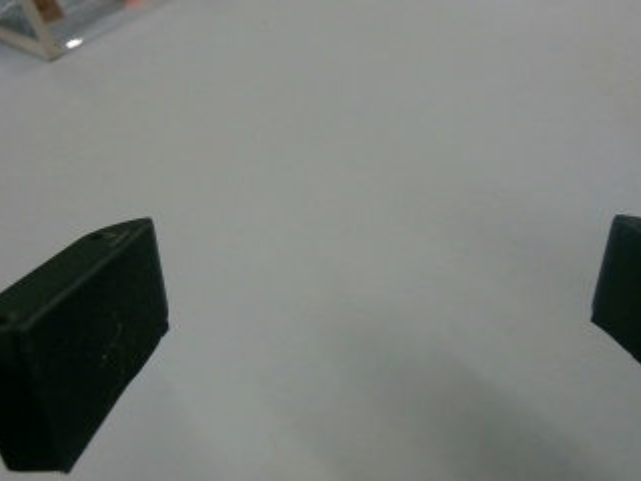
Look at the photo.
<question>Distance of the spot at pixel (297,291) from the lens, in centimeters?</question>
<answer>about 17.5 cm</answer>
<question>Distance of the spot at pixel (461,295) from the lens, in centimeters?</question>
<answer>about 15.6 cm</answer>
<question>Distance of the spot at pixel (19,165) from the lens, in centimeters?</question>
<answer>about 29.0 cm</answer>
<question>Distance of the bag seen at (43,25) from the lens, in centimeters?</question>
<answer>about 38.1 cm</answer>
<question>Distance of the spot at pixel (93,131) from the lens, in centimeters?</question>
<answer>about 29.8 cm</answer>
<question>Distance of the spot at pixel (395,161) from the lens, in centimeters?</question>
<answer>about 21.2 cm</answer>
